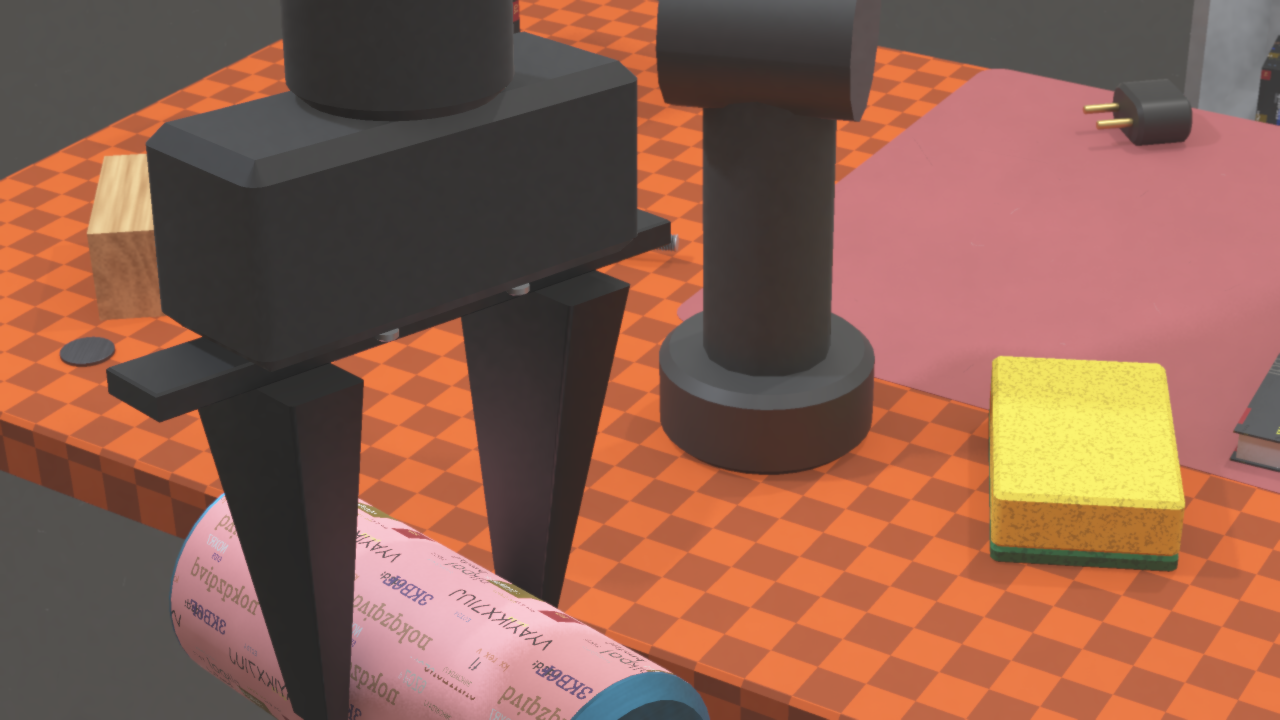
Prompt: distance camera the sponge at (1083,465)
(Unit: meters) Reply in plain English.
Response: About 0.806 m from the camera.

Prompt: How far back from the lens is the plug at (1147,112) in meters? Reply in plain English.
Response: Its depth is about 1.097 m.

Prompt: What's the camera depth reading for the coin at (87,351) in meters? Reply in plain English.
Response: Roughly 0.945 m.

